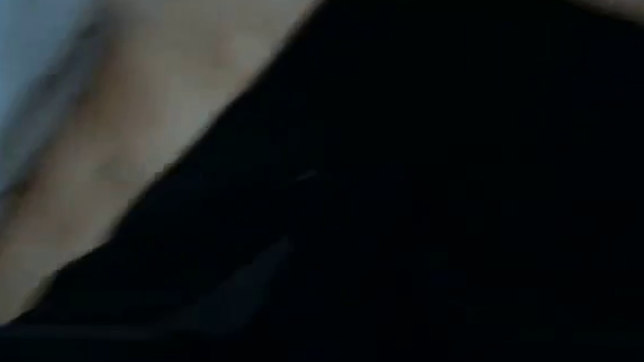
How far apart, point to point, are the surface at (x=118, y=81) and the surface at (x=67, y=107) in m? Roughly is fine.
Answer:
0.04
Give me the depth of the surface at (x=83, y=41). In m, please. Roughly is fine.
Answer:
0.25
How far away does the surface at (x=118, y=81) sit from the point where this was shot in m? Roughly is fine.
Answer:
0.25
